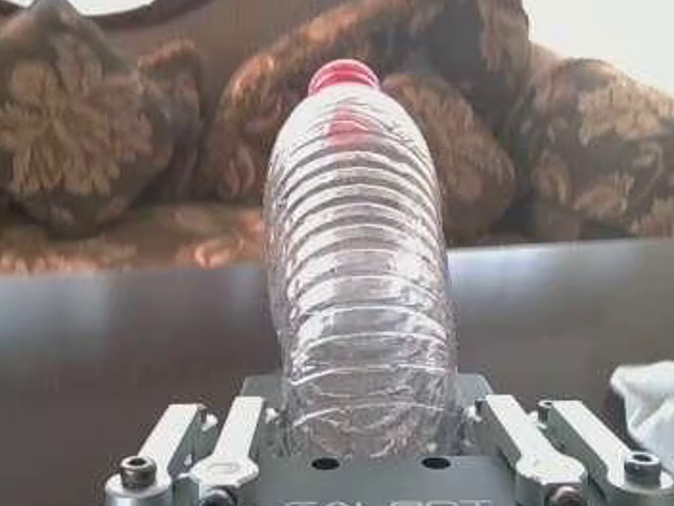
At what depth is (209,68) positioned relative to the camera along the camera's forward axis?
5.013 feet

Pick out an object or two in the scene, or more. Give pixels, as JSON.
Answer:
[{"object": "bottle", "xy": [360, 255]}]

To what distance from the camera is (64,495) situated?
0.329 metres

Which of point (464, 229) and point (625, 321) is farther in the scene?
point (464, 229)

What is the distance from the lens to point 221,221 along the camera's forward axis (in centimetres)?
139.8

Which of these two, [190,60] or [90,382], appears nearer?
[90,382]

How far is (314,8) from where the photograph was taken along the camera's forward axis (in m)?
1.633

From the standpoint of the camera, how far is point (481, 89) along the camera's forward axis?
1592mm

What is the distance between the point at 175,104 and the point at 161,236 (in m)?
0.266

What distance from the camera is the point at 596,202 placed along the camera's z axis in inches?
55.29

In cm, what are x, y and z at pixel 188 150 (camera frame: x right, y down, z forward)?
(-28.8, -19.9, 145.4)

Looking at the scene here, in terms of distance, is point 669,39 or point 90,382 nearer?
point 90,382

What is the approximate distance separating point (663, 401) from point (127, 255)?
3.199 ft

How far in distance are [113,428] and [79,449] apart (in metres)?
0.020

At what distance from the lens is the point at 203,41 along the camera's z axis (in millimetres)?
1595

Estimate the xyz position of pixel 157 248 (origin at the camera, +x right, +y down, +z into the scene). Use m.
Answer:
(-0.303, -0.009, 1.275)

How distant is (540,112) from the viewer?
5.235 ft

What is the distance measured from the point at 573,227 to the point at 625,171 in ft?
0.480
